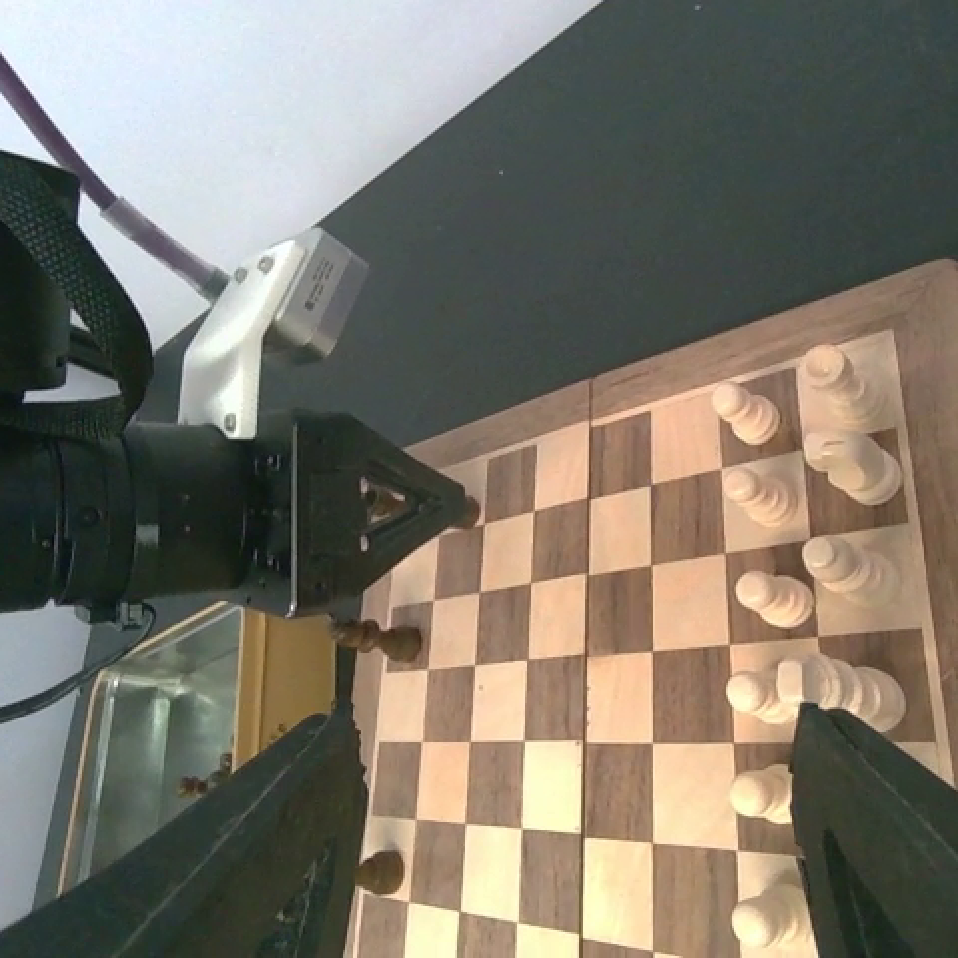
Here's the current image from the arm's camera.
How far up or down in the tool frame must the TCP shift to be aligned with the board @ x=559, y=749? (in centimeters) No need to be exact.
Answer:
down: 14
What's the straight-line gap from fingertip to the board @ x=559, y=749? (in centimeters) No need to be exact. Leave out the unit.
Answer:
20
